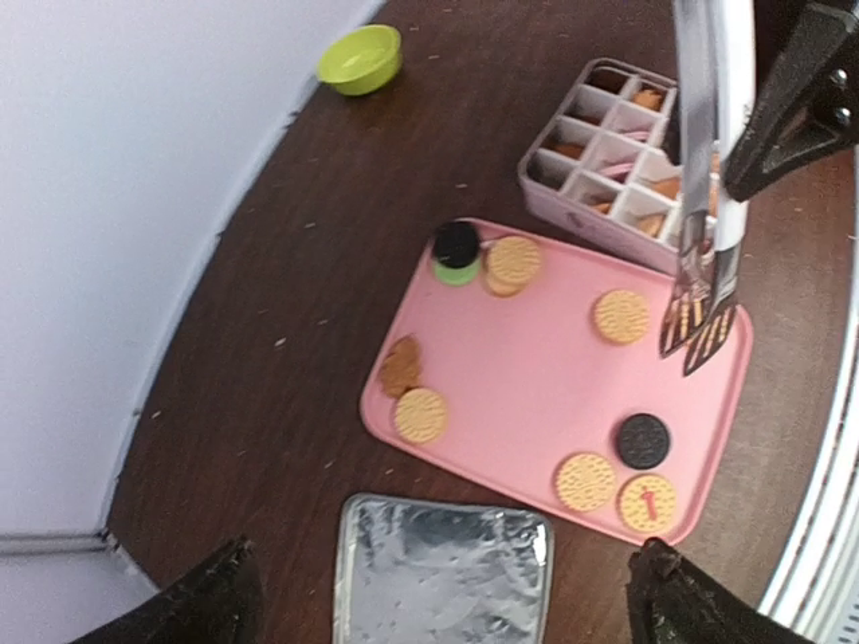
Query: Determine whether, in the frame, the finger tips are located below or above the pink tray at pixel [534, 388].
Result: In the frame, the finger tips are below the pink tray at pixel [534, 388].
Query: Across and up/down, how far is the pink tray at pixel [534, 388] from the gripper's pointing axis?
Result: It's 0.075 m to the right and 0.108 m down.
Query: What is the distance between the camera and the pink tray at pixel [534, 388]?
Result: Depth: 0.374 m.
